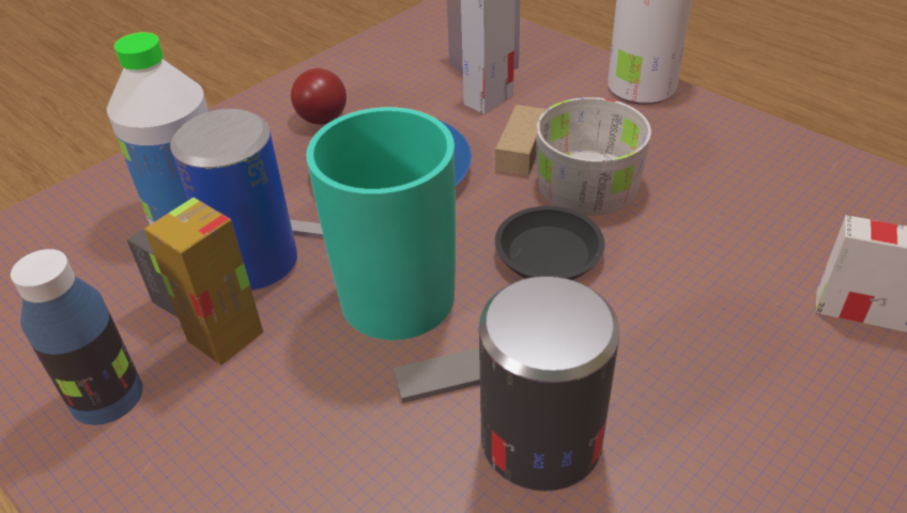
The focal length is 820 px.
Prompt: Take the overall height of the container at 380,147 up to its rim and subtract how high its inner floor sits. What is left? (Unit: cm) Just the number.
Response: 13.0

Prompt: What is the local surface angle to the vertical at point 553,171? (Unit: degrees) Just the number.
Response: 2

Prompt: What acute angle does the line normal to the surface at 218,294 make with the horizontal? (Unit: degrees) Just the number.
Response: 0

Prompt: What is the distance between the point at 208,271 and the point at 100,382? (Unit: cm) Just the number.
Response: 9.3

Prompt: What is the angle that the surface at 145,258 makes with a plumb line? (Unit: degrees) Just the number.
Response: 1

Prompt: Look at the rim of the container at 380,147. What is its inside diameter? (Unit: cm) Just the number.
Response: 8.3

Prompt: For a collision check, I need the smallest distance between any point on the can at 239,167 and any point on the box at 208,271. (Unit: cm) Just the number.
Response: 1.6

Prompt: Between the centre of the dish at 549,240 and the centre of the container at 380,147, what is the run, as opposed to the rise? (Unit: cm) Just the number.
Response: 12.2

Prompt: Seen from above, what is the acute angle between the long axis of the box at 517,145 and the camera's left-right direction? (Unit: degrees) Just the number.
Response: 73

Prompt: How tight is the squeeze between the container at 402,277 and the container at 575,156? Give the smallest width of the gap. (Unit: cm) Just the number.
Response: 11.1

